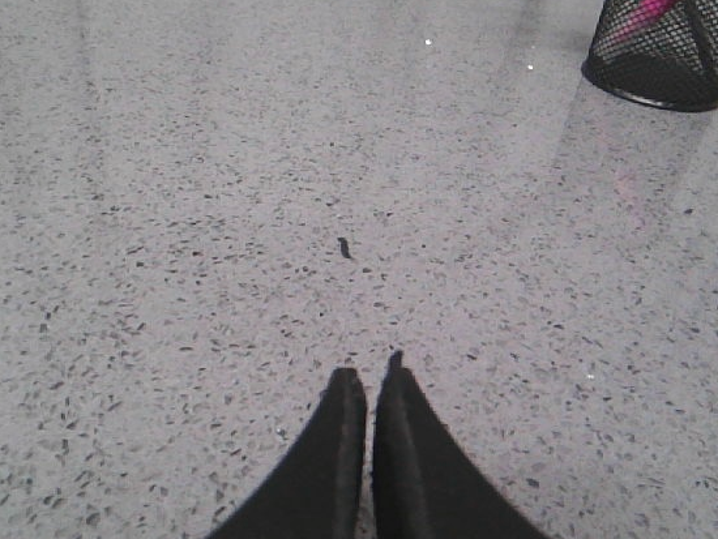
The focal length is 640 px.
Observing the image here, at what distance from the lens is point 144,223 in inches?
8.81

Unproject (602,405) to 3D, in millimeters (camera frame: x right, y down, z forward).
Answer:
(67, 37, 180)

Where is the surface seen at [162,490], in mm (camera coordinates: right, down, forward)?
(-44, 49, 148)

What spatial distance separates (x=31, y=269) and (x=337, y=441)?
0.151 m

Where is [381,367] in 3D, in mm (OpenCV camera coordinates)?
(6, 27, 182)

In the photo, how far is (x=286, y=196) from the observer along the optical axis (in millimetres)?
245

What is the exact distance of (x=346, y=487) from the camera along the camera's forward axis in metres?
0.077

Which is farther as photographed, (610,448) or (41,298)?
(41,298)

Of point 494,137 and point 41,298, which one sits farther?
point 494,137

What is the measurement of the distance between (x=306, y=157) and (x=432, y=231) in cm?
6.9

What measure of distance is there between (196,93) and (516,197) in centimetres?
16.1

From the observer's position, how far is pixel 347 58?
36.9cm

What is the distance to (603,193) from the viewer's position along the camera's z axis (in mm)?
272

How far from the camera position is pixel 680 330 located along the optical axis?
20.7 cm

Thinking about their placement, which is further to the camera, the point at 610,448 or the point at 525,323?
the point at 525,323

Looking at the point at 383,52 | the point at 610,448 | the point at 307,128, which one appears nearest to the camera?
the point at 610,448

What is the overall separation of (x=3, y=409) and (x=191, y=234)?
0.266 ft

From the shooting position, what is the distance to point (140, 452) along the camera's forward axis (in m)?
0.155

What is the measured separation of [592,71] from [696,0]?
2.51 inches

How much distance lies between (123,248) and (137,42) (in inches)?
7.43

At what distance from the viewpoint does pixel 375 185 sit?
0.258m

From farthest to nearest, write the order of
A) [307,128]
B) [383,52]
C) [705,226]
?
[383,52] → [307,128] → [705,226]

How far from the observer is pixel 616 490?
0.159 m
